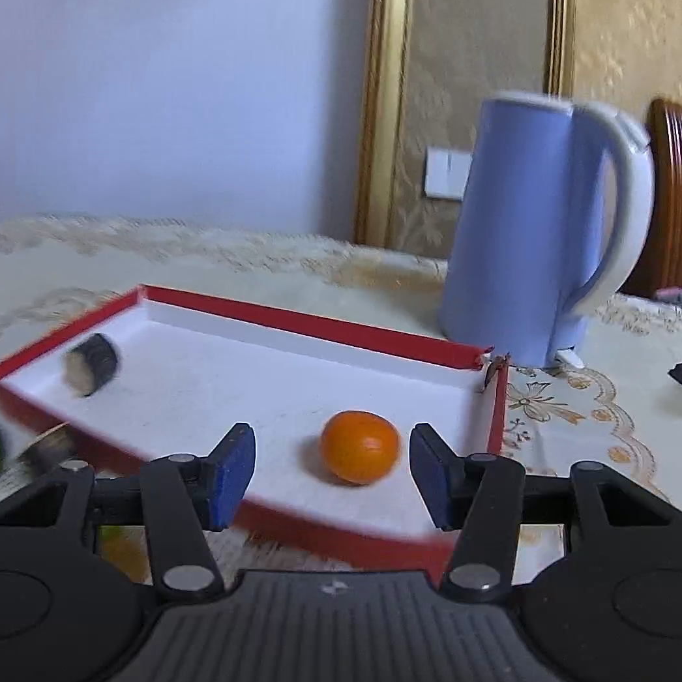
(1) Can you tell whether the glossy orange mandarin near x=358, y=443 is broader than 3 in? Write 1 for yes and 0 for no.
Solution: 0
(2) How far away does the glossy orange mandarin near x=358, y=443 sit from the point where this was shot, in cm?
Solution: 25.2 cm
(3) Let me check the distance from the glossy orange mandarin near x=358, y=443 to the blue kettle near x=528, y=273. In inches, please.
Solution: 8.8 in
